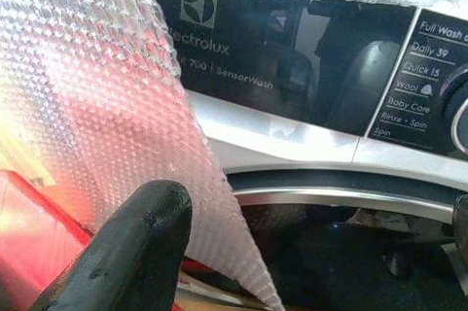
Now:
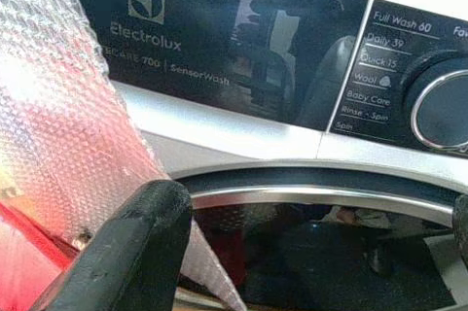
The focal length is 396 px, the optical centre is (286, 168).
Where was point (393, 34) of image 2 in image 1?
[438, 44]
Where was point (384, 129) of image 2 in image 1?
[423, 136]
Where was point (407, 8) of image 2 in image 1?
[453, 19]
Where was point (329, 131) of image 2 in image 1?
[367, 137]
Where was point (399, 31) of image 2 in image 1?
[444, 41]
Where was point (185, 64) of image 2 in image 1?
[231, 68]
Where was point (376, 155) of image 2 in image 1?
[411, 161]
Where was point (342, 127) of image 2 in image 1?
[381, 133]
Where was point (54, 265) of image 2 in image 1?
hidden
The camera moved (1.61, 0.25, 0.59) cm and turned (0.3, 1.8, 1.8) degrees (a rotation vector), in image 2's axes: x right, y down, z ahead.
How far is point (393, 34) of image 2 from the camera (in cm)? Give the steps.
In image 1: (438, 44)
Lens distortion: small
Corrected for the turn = (438, 44) rotated by (-0.3, -1.8, -1.8) degrees = (420, 43)
Shift in x = 420 - 393 = 27 px
Pixels from centre = 420 - 286 = 134 px
Depth = (focal length * move right - pixels from centre * move ahead) / shift = (396 * 1.61 - 134 * 0.59) / 27 = (637.56 - 79.06) / 27 = 558.5 / 27 = 20.7 cm
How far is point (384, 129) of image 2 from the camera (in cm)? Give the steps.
In image 1: (423, 136)
Lens distortion: small
Corrected for the turn = (423, 136) rotated by (-0.3, -1.8, -1.8) degrees = (408, 134)
Shift in x = 408 - 384 = 24 px
Pixels from centre = 408 - 286 = 122 px
Depth = (focal length * move right - pixels from centre * move ahead) / shift = (396 * 1.61 - 122 * 0.59) / 24 = (637.56 - 71.98) / 24 = 565.58 / 24 = 23.6 cm
